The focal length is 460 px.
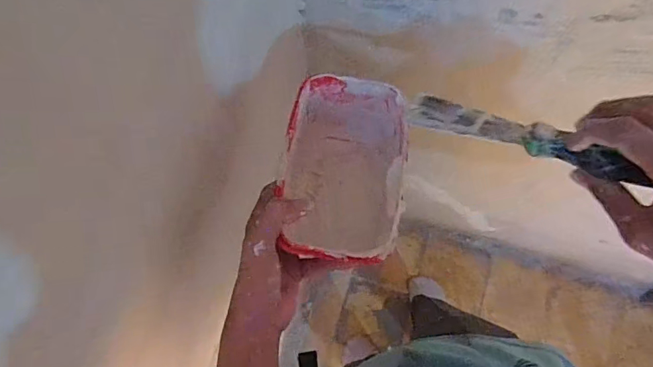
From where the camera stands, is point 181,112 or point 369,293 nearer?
point 181,112

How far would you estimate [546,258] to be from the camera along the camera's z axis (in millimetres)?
1455

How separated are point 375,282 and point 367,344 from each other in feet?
0.62

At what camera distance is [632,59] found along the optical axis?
0.42m

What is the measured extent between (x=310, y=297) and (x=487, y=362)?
986 mm

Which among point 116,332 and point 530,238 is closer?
point 116,332

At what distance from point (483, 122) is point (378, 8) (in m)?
0.20

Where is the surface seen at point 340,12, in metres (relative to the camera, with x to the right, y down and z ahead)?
(0.016, -0.190, 0.501)

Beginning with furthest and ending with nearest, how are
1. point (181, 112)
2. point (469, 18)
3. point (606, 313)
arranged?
point (606, 313), point (469, 18), point (181, 112)

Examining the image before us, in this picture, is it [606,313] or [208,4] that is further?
[606,313]

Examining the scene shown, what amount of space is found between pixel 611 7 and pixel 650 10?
0.092 feet

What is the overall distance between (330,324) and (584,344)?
78.6 centimetres

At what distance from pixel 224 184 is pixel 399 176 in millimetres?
179

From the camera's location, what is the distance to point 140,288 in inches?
14.28

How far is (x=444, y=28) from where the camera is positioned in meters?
0.47

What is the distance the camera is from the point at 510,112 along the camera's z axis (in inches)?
22.52

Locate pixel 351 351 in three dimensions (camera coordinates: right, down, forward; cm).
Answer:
(7.6, 50.7, 139.0)

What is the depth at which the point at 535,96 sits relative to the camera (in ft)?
1.76

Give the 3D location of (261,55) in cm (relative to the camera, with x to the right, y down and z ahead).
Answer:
(-6.5, -12.9, 46.0)

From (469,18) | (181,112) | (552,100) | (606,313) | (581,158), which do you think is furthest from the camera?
(606,313)

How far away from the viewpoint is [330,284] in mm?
1455

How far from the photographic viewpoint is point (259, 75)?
0.47 meters

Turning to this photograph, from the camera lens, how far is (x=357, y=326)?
141.4cm
